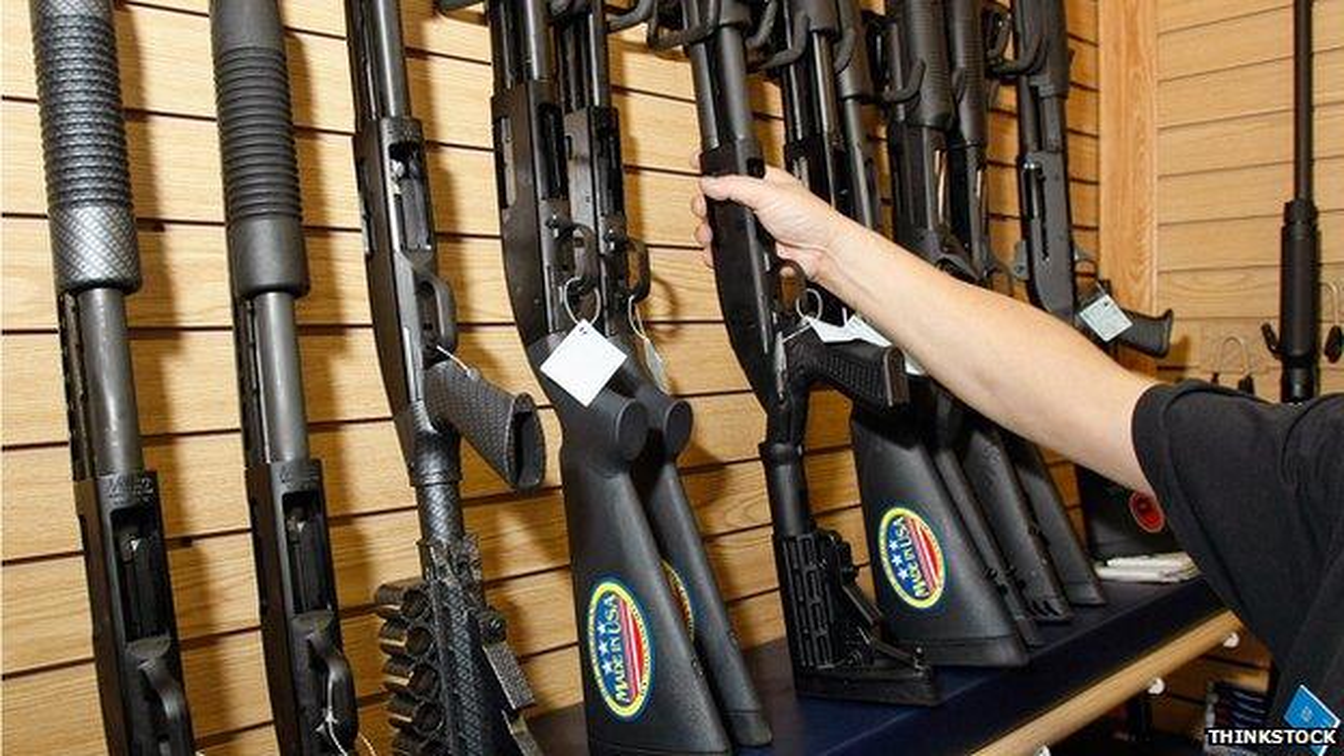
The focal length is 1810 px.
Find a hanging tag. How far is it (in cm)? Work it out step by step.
Pixel: (582, 362)
Endpoints: (565, 390), (602, 334)
Size in pixels = sqrt((602 - 565)^2 + (390 - 334)^2) = 67 px
Real size ≈ 4.4 cm
Distance from the camera = focal length * real size / size in pixels = 1810 * 4.4 / 67 = 118.9 cm
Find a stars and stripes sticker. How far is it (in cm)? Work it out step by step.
Pixel: (619, 649)
Endpoints: (608, 580), (630, 718)
Size in pixels = sqrt((630 - 608)^2 + (718 - 580)^2) = 140 px
Real size ≈ 9.2 cm
Distance from the camera = focal length * real size / size in pixels = 1810 * 9.2 / 140 = 118.9 cm
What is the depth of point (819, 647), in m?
1.328
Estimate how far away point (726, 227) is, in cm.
136.0
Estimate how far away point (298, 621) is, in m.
1.086
